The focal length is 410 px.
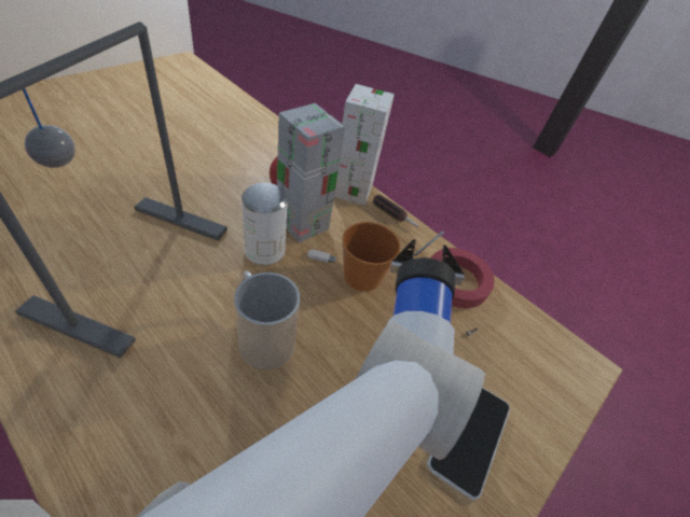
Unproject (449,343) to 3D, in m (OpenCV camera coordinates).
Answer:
(0.112, 0.091, 0.448)

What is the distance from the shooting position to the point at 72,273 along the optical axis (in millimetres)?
613

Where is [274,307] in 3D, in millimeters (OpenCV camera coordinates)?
(-98, 68, 575)

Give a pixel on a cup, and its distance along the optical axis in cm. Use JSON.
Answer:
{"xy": [370, 250], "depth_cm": 68.8}

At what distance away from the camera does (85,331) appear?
21.36 inches

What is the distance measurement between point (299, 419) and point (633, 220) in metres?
2.291

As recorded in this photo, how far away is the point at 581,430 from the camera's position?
1.841 feet

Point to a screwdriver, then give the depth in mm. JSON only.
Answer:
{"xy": [391, 209], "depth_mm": 785}

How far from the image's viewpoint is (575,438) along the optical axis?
0.552 m

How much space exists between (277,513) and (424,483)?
1.140 ft

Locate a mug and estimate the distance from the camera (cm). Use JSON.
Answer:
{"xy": [266, 306], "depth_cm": 57.3}

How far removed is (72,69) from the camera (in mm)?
973

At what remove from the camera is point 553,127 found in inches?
87.89

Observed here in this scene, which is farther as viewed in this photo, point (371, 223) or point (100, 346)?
point (371, 223)

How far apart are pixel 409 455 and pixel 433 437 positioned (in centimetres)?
6.8

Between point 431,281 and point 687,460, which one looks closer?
point 431,281

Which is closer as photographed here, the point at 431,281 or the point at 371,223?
the point at 431,281

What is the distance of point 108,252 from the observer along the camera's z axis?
647mm

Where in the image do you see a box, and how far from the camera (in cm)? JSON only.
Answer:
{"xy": [308, 167], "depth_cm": 60.4}

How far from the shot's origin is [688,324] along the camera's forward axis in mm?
1617

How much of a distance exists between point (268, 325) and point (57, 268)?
0.371 meters
